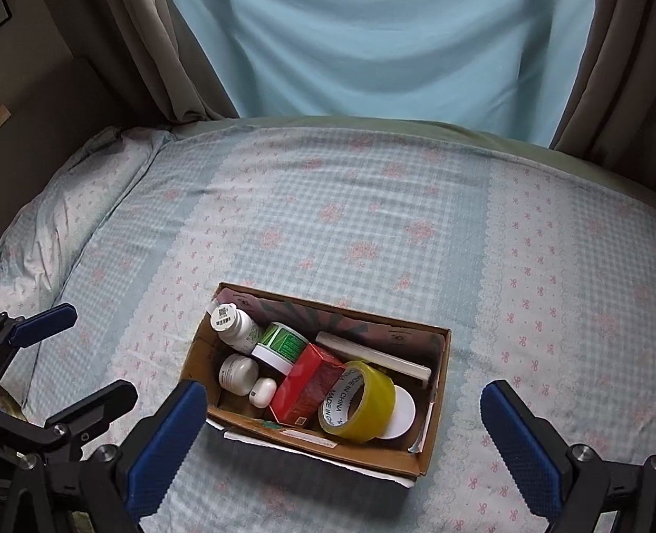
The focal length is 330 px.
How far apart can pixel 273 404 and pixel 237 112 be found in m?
1.126

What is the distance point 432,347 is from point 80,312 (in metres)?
0.749

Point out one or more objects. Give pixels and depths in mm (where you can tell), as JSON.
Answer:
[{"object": "bed", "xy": [394, 204], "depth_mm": 577}, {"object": "pillow", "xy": [52, 242]}, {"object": "light blue curtain", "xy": [374, 20], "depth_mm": 685}]

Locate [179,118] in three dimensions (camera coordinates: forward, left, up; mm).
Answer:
(910, 494, 496)

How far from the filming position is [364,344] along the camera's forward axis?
42.4 centimetres

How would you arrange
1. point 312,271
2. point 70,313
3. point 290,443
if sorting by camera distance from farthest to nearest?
point 312,271 → point 290,443 → point 70,313

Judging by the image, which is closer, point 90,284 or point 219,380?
point 219,380

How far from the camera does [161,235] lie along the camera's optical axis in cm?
66.6

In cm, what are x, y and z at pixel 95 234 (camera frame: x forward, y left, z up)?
(71.3, 63.6, 9.9)

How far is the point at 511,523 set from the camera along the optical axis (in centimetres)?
26.5

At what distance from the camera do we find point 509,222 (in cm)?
50.9

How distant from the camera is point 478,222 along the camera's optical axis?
20.59 inches

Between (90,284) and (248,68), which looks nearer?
(90,284)

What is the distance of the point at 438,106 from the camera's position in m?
0.845

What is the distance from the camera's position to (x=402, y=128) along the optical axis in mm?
682

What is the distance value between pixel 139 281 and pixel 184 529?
19.41 inches

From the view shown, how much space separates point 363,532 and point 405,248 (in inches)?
17.10

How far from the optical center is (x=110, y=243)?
0.691 meters
